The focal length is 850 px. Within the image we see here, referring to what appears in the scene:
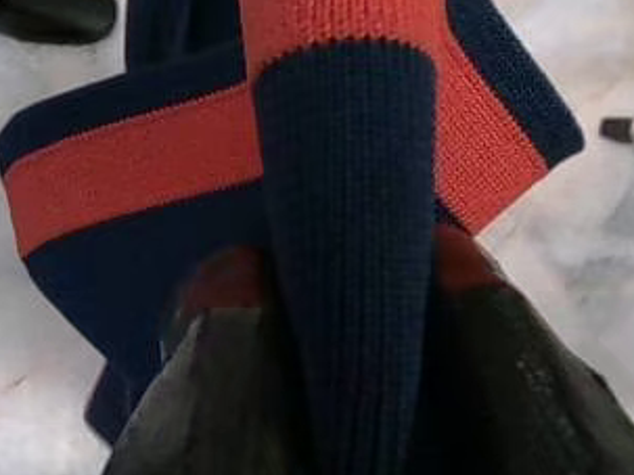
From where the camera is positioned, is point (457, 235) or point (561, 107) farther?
point (561, 107)

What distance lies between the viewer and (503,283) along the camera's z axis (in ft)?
0.251

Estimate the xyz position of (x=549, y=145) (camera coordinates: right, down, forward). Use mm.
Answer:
(31, -12, 112)

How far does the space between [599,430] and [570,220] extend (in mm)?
873

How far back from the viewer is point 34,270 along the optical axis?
12.1cm

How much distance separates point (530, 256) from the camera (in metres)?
0.890

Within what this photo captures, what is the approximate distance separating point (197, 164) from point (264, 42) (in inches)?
1.55

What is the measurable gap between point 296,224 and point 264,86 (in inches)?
0.55

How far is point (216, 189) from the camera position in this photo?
11.3cm

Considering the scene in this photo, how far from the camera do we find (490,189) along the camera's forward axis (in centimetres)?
11.1

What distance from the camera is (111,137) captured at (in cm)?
11.5

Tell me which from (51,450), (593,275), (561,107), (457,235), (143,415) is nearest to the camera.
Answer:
(143,415)

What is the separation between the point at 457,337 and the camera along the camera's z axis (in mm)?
70

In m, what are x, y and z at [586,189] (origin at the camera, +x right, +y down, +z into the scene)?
(0.286, -0.051, 0.905)

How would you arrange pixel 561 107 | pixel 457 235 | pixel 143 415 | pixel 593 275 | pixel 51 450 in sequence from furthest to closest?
1. pixel 593 275
2. pixel 51 450
3. pixel 561 107
4. pixel 457 235
5. pixel 143 415

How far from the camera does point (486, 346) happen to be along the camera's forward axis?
0.068 metres

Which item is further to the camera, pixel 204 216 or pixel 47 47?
pixel 47 47

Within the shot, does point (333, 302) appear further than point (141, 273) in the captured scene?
No

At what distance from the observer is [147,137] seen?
0.375 feet

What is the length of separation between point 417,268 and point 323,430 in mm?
16

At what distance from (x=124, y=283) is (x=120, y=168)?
16 millimetres

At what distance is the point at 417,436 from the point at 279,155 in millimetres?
27

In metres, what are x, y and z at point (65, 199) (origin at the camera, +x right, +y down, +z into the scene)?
(-0.036, -0.005, 0.117)
